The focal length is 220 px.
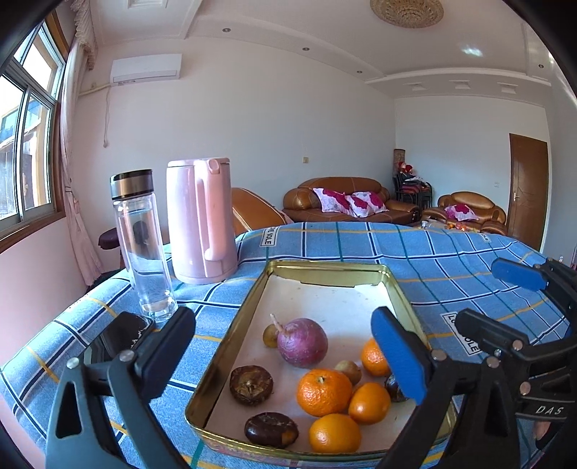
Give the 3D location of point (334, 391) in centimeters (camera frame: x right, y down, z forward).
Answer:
(4.0, 11.1, 13.9)

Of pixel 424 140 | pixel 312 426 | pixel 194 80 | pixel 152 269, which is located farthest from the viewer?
pixel 424 140

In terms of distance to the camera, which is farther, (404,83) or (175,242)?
(404,83)

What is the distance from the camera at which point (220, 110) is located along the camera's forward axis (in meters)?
2.11

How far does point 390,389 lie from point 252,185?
104.24 inches

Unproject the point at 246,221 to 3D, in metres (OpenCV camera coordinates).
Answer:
(-0.211, -0.148, 1.275)

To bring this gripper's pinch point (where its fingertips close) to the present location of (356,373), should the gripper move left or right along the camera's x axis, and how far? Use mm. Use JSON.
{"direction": "right", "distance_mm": 69}

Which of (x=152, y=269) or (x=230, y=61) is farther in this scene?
(x=230, y=61)

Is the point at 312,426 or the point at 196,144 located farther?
the point at 196,144

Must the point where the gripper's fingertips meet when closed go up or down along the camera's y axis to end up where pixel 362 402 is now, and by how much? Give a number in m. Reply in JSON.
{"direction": "down", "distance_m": 0.084}

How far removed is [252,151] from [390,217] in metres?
1.96

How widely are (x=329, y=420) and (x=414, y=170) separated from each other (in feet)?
15.77

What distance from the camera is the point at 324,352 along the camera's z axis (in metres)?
0.19

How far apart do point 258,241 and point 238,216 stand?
2.774ft

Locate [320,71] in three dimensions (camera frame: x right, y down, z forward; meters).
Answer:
(0.600, -2.719, 2.594)

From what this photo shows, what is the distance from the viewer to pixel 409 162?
3.79 metres

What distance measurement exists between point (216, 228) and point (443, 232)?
54.2 centimetres

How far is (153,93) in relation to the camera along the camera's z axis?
5.342ft

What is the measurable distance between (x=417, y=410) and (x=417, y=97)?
5.19m

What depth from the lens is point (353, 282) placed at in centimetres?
34.5

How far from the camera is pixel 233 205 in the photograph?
1.35 meters

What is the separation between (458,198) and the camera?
2834mm

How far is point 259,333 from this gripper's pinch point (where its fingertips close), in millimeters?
143

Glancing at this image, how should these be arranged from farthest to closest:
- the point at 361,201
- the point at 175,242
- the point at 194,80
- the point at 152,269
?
the point at 361,201 → the point at 194,80 → the point at 175,242 → the point at 152,269

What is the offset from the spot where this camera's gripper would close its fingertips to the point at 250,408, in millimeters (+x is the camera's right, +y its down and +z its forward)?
(-28, 108, 25)

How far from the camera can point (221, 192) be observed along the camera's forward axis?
12.09 inches

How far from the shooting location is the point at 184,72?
170.7 cm
